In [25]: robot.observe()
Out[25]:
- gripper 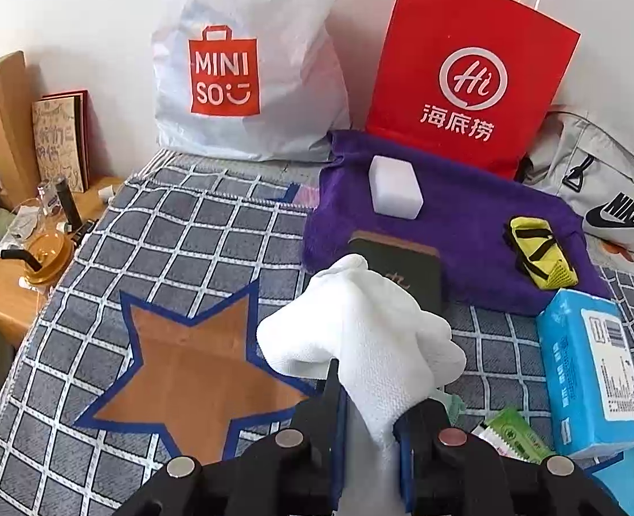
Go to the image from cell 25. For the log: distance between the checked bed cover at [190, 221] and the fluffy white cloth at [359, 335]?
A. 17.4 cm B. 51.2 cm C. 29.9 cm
C
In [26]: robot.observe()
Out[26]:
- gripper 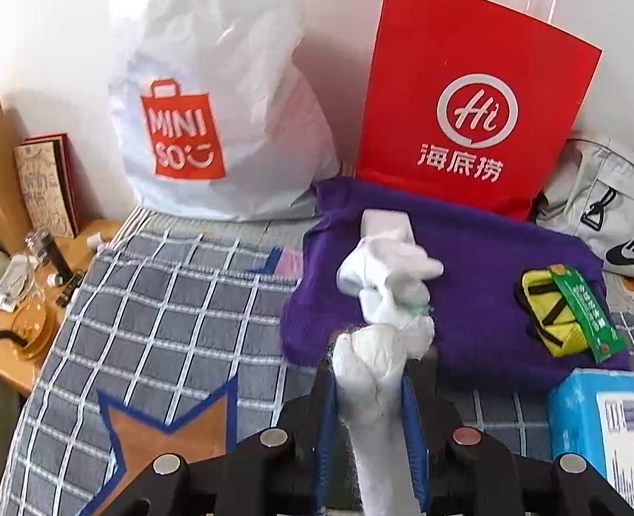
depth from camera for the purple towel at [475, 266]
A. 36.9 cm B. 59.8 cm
A
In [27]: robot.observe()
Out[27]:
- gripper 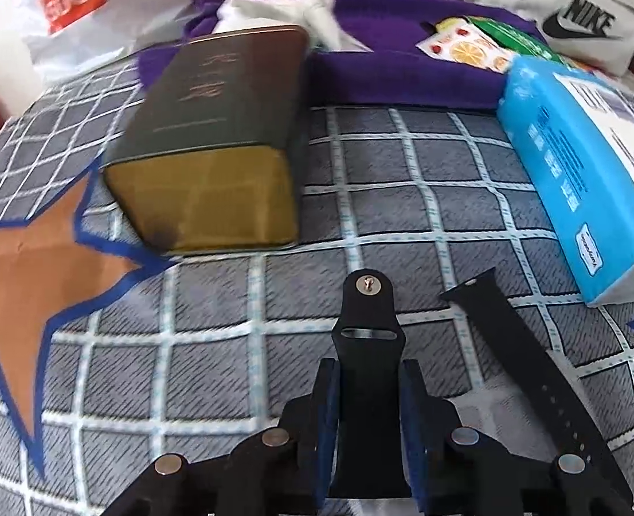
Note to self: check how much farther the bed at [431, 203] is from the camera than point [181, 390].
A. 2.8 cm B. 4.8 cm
B
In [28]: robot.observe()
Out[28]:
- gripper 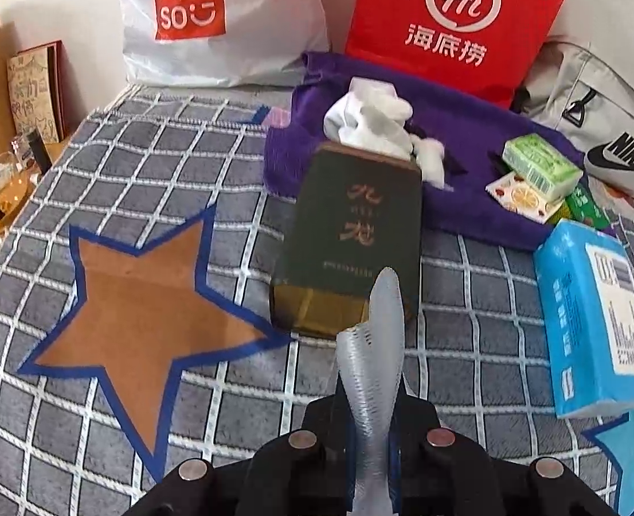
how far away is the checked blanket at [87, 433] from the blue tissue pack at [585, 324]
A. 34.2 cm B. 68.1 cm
A
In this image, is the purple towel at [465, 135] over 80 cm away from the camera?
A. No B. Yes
A
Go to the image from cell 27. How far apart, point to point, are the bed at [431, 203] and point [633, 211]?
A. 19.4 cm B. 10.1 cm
B
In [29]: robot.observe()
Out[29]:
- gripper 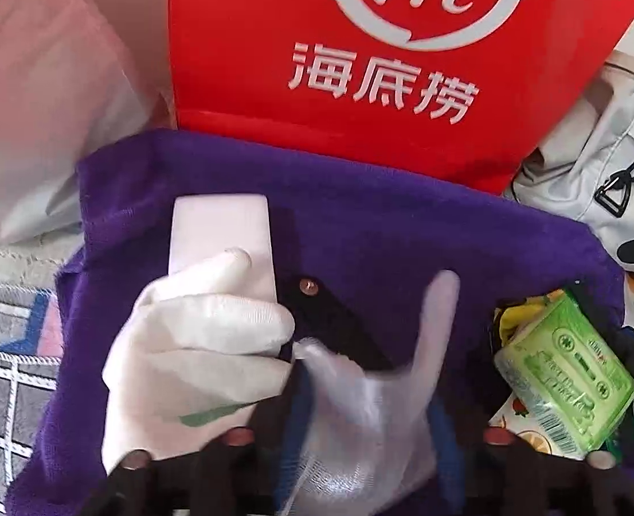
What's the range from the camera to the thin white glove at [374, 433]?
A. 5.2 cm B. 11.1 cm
B
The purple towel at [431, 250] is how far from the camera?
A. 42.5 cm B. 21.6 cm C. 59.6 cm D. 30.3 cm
B
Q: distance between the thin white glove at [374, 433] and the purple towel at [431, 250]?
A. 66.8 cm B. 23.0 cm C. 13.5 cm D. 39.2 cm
C
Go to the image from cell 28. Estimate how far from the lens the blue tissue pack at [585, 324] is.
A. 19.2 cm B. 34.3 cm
A
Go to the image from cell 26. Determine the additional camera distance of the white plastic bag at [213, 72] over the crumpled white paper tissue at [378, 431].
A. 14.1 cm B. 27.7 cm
A
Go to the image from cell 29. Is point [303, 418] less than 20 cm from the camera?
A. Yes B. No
A
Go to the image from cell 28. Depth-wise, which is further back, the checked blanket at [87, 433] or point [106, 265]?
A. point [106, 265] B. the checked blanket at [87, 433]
A
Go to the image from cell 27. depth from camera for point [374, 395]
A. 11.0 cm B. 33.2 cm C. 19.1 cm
A
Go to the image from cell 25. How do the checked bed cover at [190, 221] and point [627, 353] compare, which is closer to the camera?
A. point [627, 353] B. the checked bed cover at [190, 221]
A
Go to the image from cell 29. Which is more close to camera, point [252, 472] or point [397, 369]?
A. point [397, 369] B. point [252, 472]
B
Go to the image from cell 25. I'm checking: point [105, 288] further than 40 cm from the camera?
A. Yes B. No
B
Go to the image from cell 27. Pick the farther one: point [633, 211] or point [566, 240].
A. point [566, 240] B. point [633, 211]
A
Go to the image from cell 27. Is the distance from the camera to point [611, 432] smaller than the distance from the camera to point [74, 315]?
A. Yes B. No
A
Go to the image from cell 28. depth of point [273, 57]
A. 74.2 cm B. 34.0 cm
B
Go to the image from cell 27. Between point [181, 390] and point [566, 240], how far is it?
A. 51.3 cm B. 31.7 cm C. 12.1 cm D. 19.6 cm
D
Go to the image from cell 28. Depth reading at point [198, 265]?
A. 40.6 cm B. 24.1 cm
B
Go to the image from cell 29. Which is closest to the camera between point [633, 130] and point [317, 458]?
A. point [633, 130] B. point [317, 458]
B
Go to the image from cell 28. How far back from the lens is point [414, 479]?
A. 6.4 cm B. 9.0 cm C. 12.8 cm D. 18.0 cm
A
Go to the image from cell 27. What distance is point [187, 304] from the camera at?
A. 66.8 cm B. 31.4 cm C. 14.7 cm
C
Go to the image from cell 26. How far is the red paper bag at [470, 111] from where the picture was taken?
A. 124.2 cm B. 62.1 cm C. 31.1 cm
C
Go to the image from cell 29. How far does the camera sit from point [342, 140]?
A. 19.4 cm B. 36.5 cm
A
